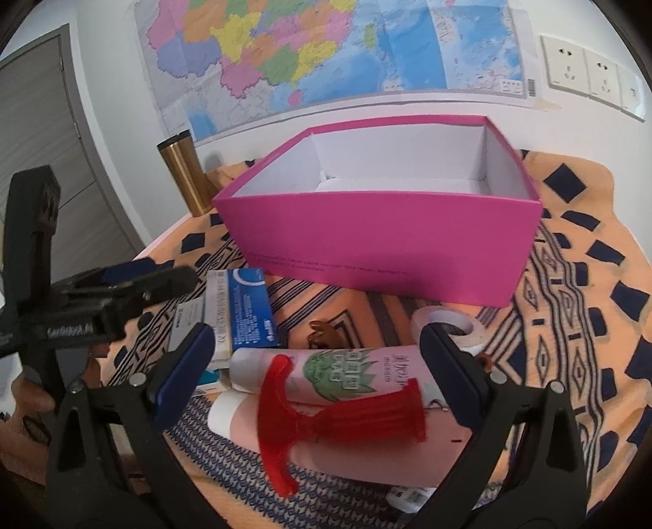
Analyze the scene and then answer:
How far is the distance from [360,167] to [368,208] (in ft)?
0.84

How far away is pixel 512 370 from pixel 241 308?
0.23 meters

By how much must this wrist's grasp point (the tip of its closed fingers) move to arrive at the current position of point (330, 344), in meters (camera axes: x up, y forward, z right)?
(-0.030, 0.056, 0.009)

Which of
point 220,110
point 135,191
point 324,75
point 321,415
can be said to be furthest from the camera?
point 135,191

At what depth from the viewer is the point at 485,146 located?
0.27 metres

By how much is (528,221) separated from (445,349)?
4.15 inches

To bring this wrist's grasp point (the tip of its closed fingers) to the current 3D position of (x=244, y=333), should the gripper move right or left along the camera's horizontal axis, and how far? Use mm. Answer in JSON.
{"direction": "left", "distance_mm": 59}

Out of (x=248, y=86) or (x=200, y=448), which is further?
(x=248, y=86)

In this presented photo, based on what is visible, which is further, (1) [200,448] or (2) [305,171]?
(2) [305,171]

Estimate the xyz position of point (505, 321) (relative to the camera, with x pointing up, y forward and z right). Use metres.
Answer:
(-0.052, 0.158, 0.153)

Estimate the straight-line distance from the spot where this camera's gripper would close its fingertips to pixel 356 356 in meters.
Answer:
0.04

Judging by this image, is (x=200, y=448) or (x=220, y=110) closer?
(x=200, y=448)

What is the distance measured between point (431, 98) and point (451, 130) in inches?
2.69

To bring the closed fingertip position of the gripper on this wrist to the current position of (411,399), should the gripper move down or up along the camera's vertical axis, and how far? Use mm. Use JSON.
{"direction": "down", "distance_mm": 29}

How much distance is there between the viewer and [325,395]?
0.13 m

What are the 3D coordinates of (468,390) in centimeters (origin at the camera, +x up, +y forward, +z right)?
(-4.4, 6.4, 5.1)

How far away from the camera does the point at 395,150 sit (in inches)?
13.59

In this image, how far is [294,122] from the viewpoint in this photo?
1.429ft

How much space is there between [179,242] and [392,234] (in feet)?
1.34

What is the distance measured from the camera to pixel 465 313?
170 mm

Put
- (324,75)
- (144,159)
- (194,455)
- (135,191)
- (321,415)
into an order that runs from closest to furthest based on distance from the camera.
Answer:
(321,415) → (194,455) → (324,75) → (144,159) → (135,191)

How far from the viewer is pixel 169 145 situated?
16.18 inches

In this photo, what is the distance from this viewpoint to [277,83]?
0.39 metres

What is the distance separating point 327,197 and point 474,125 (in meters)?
0.26

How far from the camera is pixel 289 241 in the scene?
0.753ft

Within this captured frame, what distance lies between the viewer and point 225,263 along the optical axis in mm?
329

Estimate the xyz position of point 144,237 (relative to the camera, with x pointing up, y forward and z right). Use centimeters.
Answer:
(11.7, 118.6, -98.7)
